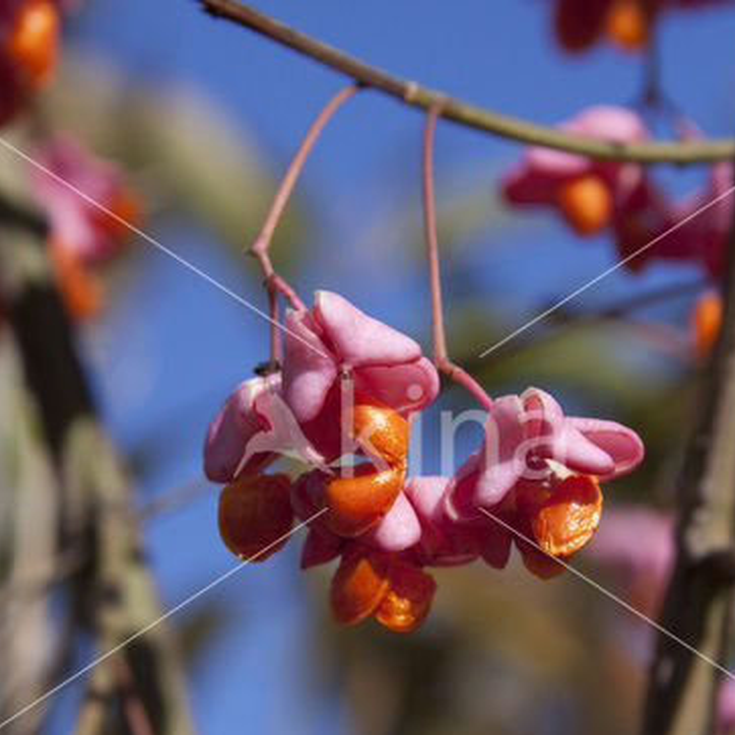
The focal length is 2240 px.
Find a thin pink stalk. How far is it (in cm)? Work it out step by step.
Location: (435, 264)
Endpoints: (431, 106), (484, 407)
Span in pixels = sqrt((484 - 431)^2 + (407 - 106)^2) = 306 px
Actual span: about 2.2 cm
Depth = focal length * actual span / span in pixels = 2240 * 2.2 / 306 = 16.1 cm
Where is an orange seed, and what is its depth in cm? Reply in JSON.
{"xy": [254, 516], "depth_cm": 16.3}
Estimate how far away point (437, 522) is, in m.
0.17
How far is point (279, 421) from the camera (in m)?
0.16
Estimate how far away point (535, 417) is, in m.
0.16
